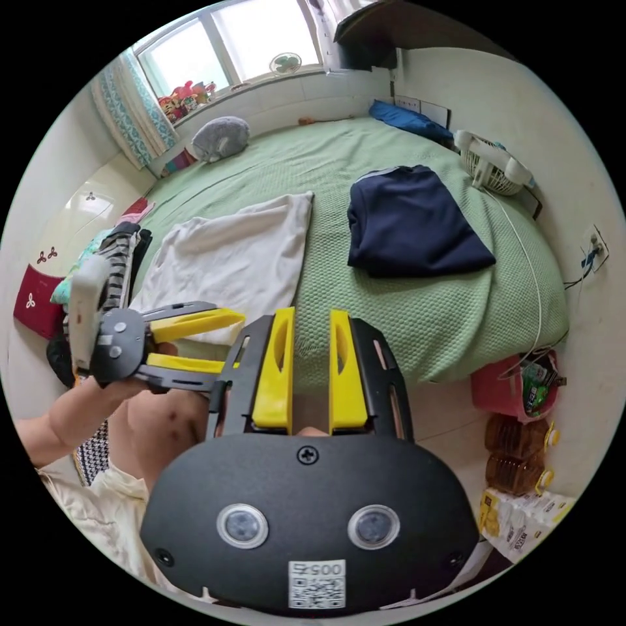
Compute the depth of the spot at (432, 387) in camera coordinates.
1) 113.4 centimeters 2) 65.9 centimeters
2

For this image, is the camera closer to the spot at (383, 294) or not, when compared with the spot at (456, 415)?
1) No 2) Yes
2

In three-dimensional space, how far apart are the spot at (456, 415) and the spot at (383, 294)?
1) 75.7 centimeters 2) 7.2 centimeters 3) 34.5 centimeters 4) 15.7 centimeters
1

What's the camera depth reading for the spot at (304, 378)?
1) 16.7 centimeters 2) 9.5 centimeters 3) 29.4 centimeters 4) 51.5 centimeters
3

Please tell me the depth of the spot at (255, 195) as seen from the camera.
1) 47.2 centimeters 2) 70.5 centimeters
1

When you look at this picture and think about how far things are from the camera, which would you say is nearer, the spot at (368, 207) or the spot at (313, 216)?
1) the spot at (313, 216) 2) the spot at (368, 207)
2

